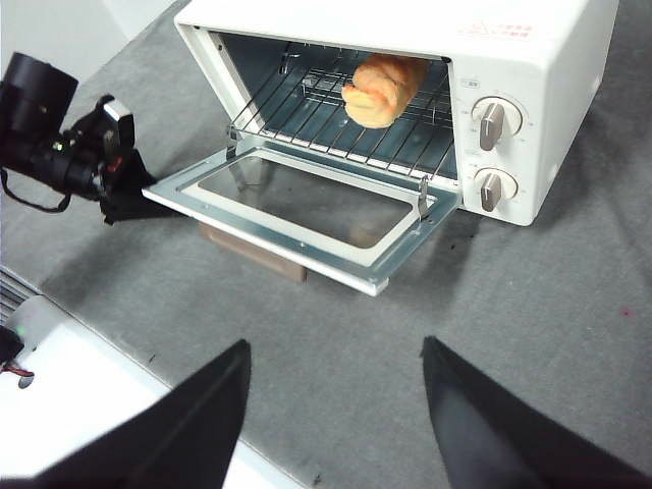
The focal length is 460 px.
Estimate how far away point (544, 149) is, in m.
0.355
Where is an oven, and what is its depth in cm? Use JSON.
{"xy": [551, 62], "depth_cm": 29.0}
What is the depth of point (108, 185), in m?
0.480
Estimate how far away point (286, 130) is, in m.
0.600
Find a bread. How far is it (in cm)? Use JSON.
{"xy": [382, 88], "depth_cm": 41.2}
